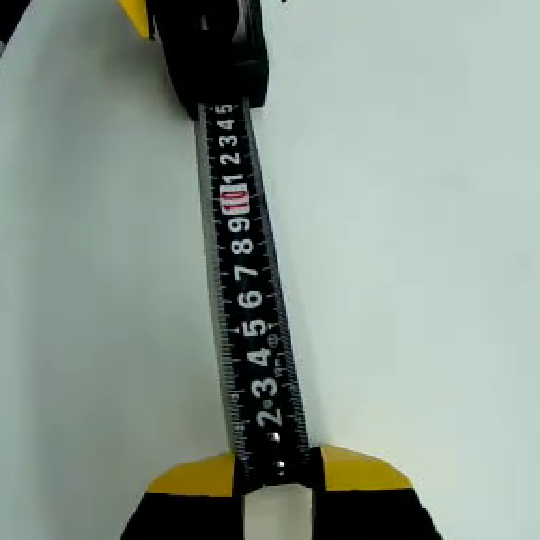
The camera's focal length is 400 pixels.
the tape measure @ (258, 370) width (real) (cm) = 2.3
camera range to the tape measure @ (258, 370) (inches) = 4.9
